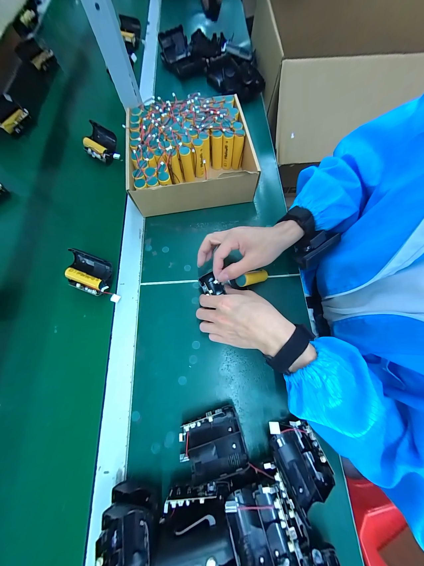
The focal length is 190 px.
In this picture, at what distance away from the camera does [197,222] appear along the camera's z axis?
391 millimetres

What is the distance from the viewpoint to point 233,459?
245 mm

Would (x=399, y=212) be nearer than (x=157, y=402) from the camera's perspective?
Yes

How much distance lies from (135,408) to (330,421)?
0.851 feet

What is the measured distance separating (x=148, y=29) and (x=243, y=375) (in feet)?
3.659

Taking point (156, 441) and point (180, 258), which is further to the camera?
point (180, 258)

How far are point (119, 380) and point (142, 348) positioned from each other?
2.23 inches

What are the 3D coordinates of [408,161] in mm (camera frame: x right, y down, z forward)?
(219, -135, 212)

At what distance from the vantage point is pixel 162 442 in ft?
0.905

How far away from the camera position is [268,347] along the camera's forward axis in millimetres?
237

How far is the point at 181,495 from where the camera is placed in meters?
0.231

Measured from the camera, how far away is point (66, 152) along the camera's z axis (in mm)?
789

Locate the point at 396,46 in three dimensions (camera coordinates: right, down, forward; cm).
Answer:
(64.1, -82.1, 66.0)

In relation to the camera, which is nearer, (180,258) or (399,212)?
(399,212)

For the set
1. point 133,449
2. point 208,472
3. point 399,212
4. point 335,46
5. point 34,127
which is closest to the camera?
point 399,212

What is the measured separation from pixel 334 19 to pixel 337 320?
93.2 centimetres

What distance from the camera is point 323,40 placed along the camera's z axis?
623 mm

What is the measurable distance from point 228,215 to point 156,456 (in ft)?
1.384

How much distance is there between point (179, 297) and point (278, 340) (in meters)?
0.188

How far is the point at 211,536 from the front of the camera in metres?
0.196

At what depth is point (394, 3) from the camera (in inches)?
22.90

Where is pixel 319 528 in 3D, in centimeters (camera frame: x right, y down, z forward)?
(13.2, 30.2, 23.4)

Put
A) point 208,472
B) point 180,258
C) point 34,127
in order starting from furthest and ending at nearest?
point 34,127 > point 180,258 > point 208,472
